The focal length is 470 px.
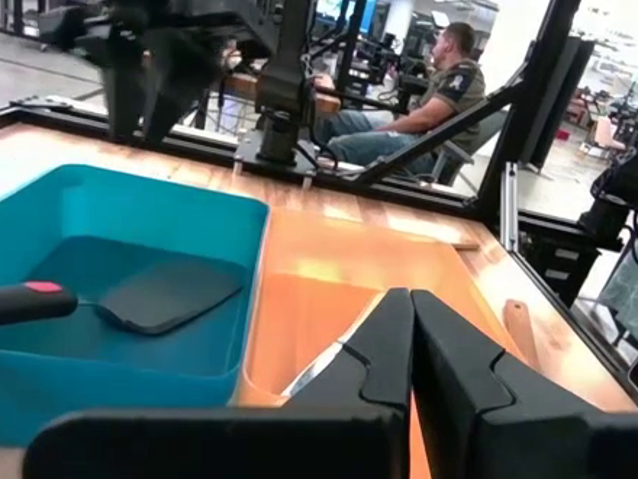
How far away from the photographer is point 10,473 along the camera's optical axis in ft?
0.842

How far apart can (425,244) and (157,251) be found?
27.1cm

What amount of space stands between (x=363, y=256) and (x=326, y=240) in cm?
4.3

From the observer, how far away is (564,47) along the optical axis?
2.295ft

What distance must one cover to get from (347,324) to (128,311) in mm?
181

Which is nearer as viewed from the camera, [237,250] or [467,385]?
[467,385]

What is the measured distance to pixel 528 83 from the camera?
73.5cm

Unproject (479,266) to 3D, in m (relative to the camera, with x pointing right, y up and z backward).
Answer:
(0.226, -0.038, -0.640)

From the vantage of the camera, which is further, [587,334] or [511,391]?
[587,334]

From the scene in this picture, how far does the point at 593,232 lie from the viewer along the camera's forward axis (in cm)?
80.8

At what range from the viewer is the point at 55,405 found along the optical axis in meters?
0.253

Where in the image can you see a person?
(437, 89)

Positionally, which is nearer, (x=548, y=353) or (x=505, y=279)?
(x=548, y=353)

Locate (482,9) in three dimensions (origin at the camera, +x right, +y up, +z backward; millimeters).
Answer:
(1235, 1740, -3414)

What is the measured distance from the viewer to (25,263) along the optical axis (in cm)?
39.9

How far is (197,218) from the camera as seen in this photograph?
1.548 ft

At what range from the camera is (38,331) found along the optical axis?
0.351 metres

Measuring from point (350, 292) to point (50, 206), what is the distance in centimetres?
28.2
